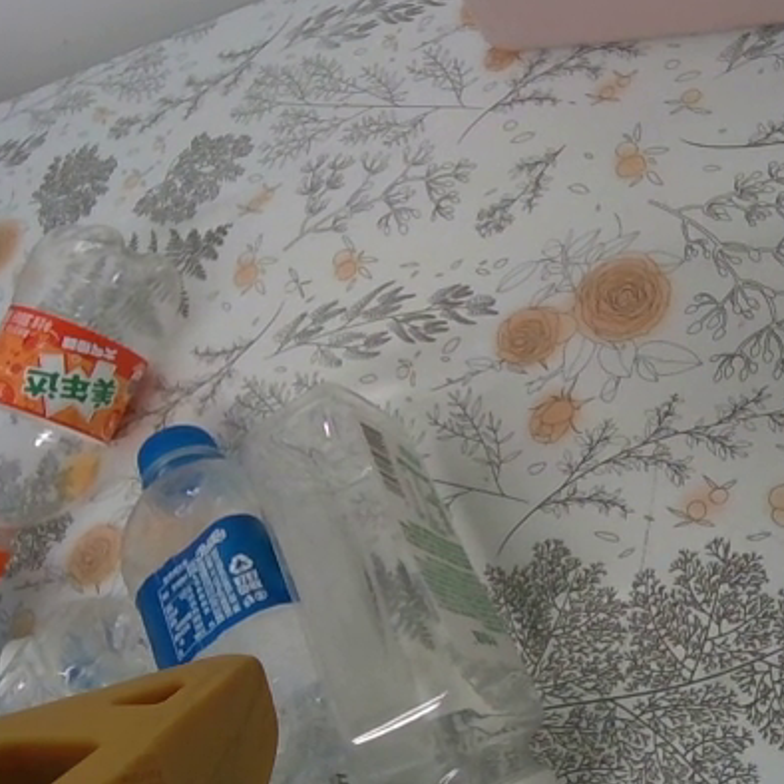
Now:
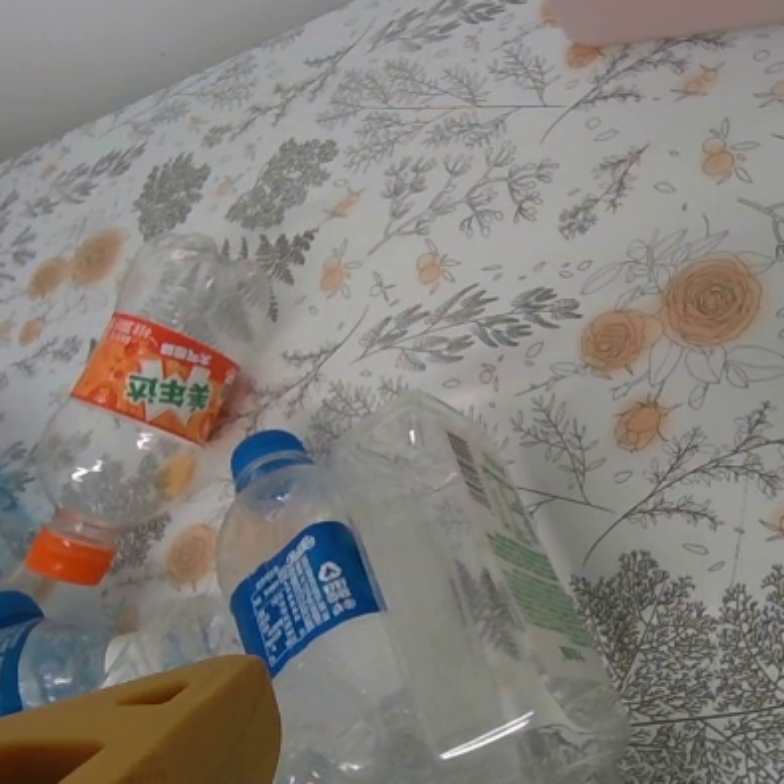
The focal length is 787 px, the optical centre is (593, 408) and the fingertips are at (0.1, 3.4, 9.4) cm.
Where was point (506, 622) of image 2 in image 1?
[421, 613]
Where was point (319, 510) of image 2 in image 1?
[230, 503]
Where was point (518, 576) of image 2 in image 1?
[432, 563]
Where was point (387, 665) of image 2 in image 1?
[299, 654]
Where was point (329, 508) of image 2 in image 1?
[241, 501]
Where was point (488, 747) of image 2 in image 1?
[401, 730]
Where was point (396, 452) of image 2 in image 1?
[311, 445]
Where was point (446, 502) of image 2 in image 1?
[362, 496]
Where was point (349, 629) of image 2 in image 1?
[260, 620]
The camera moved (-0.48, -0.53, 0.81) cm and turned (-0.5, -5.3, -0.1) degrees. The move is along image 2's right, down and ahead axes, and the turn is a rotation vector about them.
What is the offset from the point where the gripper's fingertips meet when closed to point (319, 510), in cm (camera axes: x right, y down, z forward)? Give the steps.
In image 1: (230, 503)
Lens distortion: small
With the camera's turn undone = (230, 503) rotated by (0.5, 5.3, 0.1) degrees = (315, 492)
Disparity in y = 492 - 510 = -18 px
Pixels from centre = 492 - 408 = 84 px
Depth = (focal length · move down - pixels from centre · move ahead) / disparity = (787 · (-0.53) - 84 · 0.81) / (-18) = (-417.11 - 68.04) / (-18) = -485.15 / (-18) = 27.0 cm
Right of the camera = (x - centre x) · depth / focal length = (319 - 593) · 27.0 / 787 = -9.4 cm
Down from the camera = (y - centre y) · depth / focal length = (510 - 408) · 27.0 / 787 = 3.5 cm
Offset = (right, down, depth) - fingertips = (-9.4, 3.5, 27.0) - (0.1, 3.4, 9.4) = (-9.5, 0.1, 17.6) cm
Is that point where the fingertips would close? no
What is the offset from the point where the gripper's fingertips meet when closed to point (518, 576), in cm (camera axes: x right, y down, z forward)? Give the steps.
In image 1: (432, 563)
Lens distortion: small
With the camera's turn undone = (432, 563) rotated by (0.5, 5.3, 0.1) degrees = (507, 553)
Disparity in y = 553 - 576 = -23 px
Pixels from centre = 553 - 408 = 145 px
Depth = (focal length · move down - pixels from centre · move ahead) / disparity = (787 · (-0.53) - 145 · 0.81) / (-23) = (-417.11 - 117.45) / (-23) = -534.56 / (-23) = 23.2 cm
Right of the camera = (x - centre x) · depth / focal length = (518 - 593) · 23.2 / 787 = -2.2 cm
Down from the camera = (y - centre y) · depth / focal length = (576 - 408) · 23.2 / 787 = 5.0 cm
Offset = (right, down, depth) - fingertips = (-2.2, 5.0, 23.2) - (0.1, 3.4, 9.4) = (-2.3, 1.6, 13.8) cm
Is that point where the fingertips would close? no
